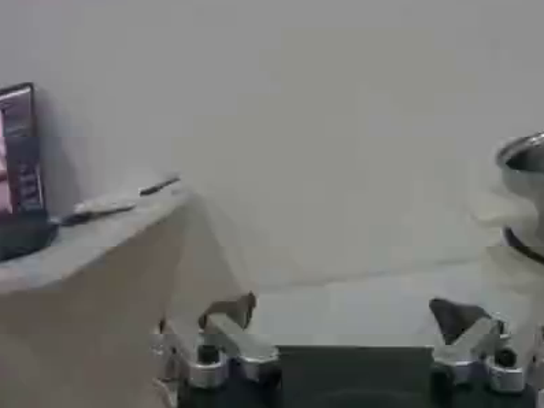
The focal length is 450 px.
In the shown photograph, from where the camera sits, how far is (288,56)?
0.721 meters

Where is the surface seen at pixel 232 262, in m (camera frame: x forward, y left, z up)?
(0.848, 0.070, -0.107)

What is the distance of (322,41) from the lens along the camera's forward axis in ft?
2.289

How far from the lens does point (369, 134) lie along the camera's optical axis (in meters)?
0.713

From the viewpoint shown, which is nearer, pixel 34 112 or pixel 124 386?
pixel 34 112

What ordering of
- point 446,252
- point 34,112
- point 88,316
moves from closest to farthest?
point 446,252, point 34,112, point 88,316

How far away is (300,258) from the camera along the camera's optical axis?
80.6 centimetres

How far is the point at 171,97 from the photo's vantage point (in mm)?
801

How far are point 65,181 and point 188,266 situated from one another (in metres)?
0.287

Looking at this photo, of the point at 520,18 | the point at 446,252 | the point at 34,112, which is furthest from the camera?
the point at 34,112

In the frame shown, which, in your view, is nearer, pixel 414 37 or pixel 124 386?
pixel 414 37

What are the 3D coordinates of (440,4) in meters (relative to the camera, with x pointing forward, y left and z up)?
(0.630, -0.247, 0.292)

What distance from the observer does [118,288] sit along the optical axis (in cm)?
92.6

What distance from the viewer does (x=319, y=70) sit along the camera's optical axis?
2.332ft

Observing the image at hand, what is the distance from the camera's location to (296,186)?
0.774 meters

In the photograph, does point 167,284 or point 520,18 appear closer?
point 520,18

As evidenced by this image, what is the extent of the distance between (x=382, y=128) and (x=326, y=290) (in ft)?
0.936

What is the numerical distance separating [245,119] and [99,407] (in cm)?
70.2

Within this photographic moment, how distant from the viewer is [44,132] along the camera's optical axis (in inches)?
35.10

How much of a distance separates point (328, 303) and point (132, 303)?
42.1 centimetres

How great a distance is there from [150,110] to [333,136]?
0.330 metres

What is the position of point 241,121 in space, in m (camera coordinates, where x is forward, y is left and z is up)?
(0.773, 0.049, 0.141)

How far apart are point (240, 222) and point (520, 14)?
554 millimetres
